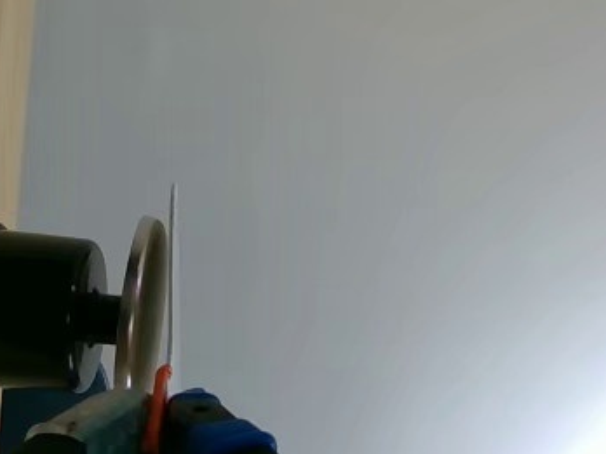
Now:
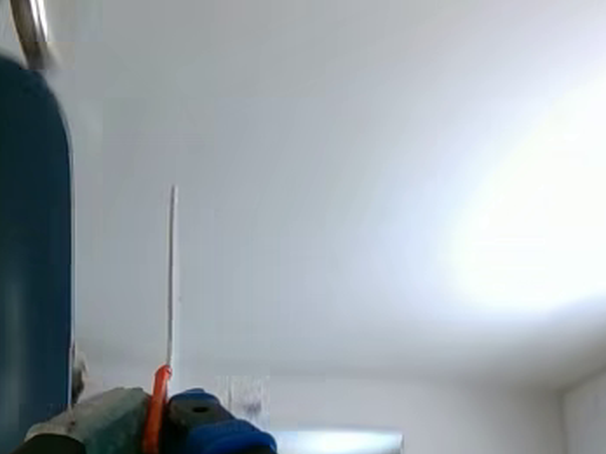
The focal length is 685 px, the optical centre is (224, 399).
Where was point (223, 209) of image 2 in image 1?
hidden
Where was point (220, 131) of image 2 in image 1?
[241, 377]
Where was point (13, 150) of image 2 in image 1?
[59, 405]
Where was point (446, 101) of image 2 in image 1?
[448, 355]
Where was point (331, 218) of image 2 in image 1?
out of view
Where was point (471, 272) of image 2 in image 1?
out of view
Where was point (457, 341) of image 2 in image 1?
out of view
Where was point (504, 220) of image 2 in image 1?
out of view
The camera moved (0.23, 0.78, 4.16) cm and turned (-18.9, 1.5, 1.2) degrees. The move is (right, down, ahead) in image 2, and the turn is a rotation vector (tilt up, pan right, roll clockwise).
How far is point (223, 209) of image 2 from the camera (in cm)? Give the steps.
In image 1: hidden, so can't triangulate
Depth ≈ 182.4 cm
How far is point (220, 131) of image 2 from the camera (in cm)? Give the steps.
In image 1: (241, 377)
Lens distortion: small
Corrected for the turn = (241, 377) rotated by (18.9, -1.5, -1.2) degrees = (220, 139)
Disparity in y = 139 − 131 = 8 px, too small to triangulate
Depth ≈ 152.8 cm
